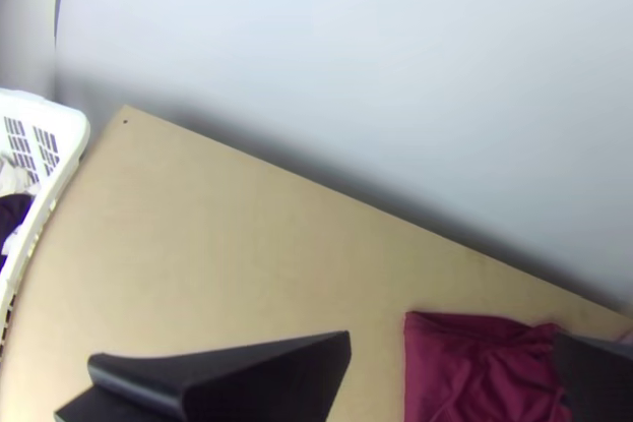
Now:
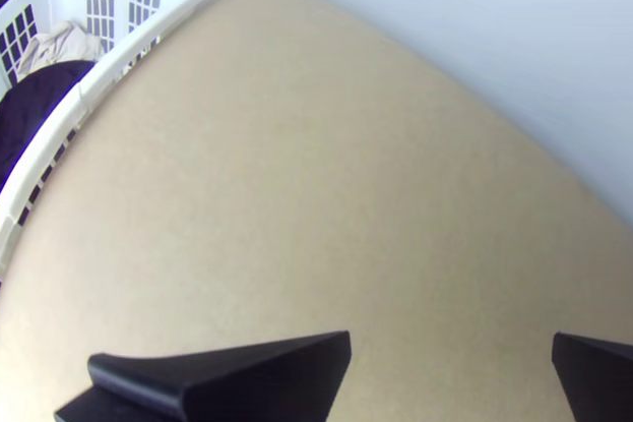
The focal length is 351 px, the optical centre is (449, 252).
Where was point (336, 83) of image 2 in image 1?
[189, 223]
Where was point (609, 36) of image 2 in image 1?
[472, 89]
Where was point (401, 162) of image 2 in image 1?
[248, 291]
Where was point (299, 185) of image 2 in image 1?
[164, 334]
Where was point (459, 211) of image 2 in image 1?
[309, 325]
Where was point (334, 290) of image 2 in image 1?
hidden
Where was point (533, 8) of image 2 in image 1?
[384, 80]
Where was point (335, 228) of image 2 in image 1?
hidden
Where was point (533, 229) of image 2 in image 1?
[399, 321]
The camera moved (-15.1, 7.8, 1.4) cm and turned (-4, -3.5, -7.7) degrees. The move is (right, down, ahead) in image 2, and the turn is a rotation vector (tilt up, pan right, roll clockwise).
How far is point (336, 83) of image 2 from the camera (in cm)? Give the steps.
In image 1: (189, 223)
Lens distortion: too large to triangulate
Depth: about 31.2 cm
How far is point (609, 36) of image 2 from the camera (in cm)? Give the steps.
In image 1: (472, 89)
Lens distortion: too large to triangulate
Depth: about 41.6 cm
